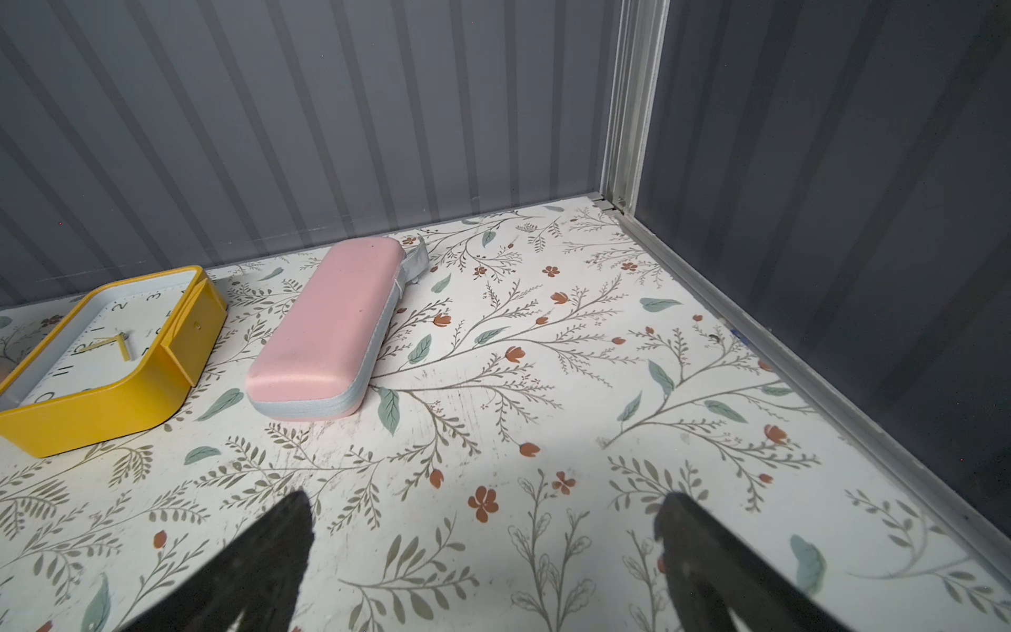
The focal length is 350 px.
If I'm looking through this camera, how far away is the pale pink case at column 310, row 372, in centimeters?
22.4 centimeters, roughly.

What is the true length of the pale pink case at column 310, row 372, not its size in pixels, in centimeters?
17.2 centimeters.

